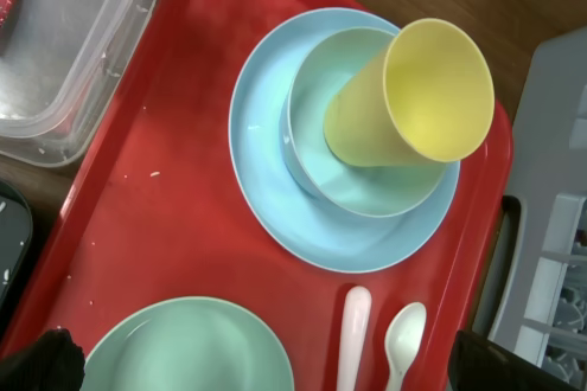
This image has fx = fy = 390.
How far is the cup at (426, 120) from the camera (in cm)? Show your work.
True size ≈ 7.3 cm
Endpoints: (368, 62), (463, 157)
Apparent size = √((463 - 368)² + (157 - 62)²) = 134 px
Depth = focal length × true size / apparent size = 390 × 7.3 / 134 = 21.2 cm
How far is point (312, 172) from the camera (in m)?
0.274
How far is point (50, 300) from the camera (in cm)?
22.2
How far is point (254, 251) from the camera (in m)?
0.265
